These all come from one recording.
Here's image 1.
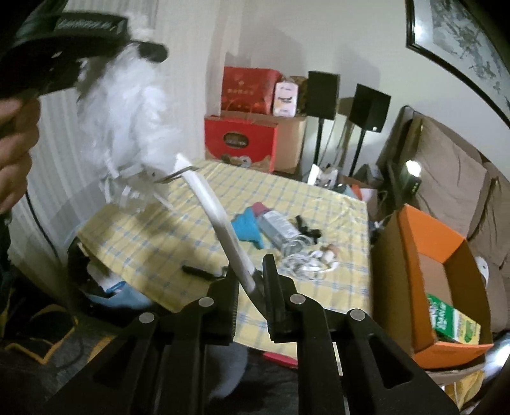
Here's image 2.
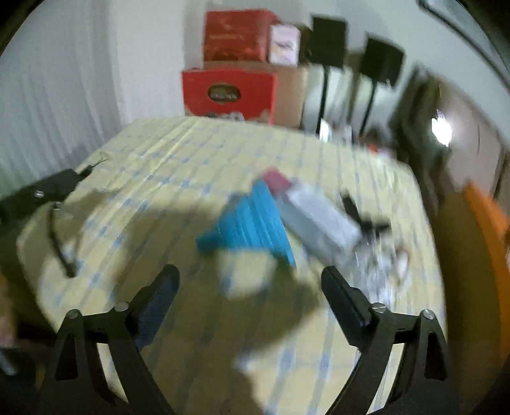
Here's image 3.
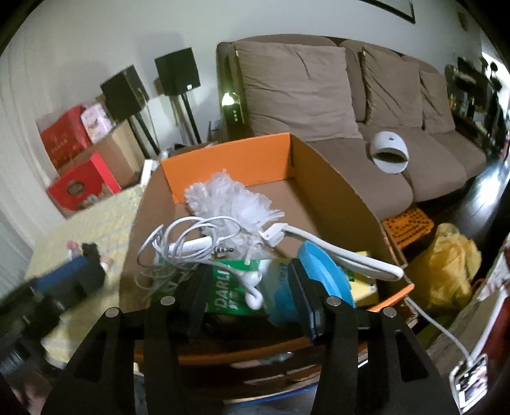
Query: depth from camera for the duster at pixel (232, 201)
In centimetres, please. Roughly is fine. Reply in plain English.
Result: I'd say 23 cm.
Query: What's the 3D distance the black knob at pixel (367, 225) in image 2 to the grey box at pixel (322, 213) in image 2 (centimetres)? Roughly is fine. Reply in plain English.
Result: 5 cm or so.
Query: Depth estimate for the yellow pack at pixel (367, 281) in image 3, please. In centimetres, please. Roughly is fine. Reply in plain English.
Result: About 15 cm from the camera.
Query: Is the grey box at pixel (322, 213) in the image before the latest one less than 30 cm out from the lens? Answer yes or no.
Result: yes
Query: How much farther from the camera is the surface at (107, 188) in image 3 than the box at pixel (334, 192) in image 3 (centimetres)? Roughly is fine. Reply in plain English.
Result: That's about 43 cm.
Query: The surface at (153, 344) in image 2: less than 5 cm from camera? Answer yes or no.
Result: no
